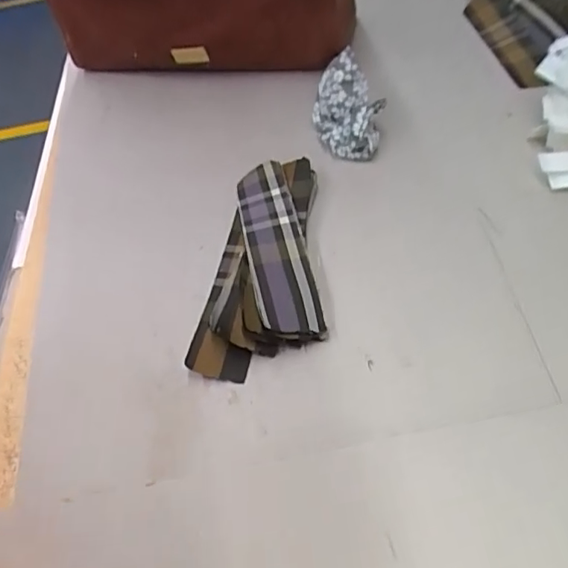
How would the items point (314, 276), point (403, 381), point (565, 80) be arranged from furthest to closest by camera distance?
point (565, 80) > point (314, 276) > point (403, 381)

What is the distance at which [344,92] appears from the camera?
37.2 centimetres

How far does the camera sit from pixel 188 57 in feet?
1.461

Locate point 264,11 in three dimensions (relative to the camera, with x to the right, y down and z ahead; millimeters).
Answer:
(-15, -213, 425)

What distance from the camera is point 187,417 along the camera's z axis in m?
0.260

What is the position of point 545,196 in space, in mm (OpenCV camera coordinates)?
(160, -54, 334)

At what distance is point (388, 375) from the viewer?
26.8 centimetres

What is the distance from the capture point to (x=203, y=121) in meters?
0.506

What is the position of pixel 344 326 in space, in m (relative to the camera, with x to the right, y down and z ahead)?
(0.032, 0.022, 0.289)

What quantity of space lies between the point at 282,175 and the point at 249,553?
223 mm

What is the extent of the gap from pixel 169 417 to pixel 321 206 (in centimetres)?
16.3

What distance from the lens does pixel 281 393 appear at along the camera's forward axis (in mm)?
266

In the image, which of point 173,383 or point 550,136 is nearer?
point 173,383

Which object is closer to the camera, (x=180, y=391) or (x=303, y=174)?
(x=180, y=391)

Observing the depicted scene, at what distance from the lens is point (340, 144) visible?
37.1cm

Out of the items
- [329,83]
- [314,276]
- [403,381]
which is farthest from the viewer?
[329,83]

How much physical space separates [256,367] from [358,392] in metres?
0.053

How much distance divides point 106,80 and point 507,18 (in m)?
0.346

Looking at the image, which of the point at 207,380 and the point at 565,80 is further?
the point at 565,80

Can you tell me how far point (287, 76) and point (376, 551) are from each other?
37.1 centimetres

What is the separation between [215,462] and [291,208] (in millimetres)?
158

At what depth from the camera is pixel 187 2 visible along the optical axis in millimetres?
452

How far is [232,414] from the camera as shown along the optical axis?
0.261 meters
